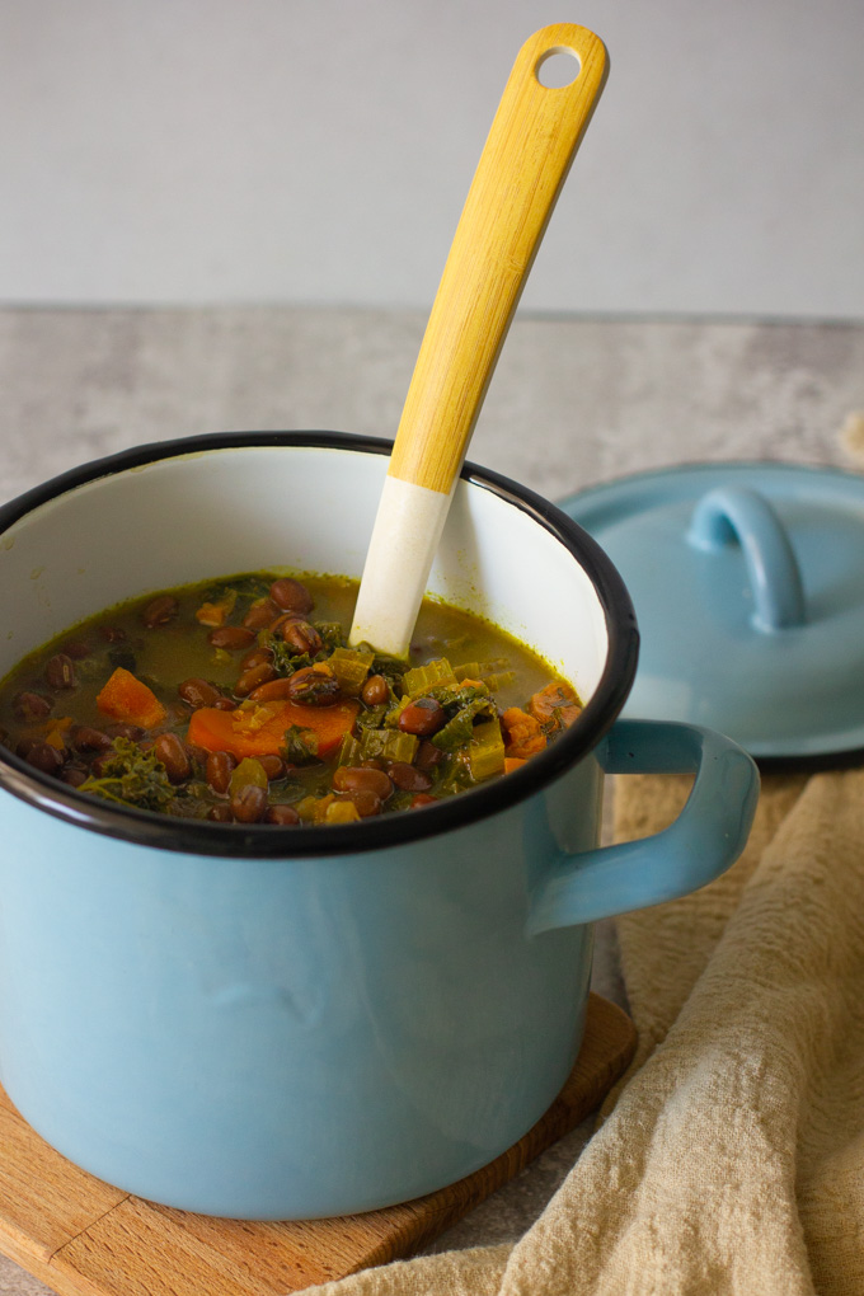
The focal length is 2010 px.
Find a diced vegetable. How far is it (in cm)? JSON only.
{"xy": [270, 727], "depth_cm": 50.5}
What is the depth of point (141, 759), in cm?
47.5
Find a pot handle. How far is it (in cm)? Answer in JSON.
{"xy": [668, 848], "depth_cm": 45.2}
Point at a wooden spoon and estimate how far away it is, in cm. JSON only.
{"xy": [474, 324], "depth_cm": 51.6}
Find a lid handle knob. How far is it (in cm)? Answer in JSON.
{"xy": [755, 549], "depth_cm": 66.1}
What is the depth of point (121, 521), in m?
0.540
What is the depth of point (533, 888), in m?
0.455
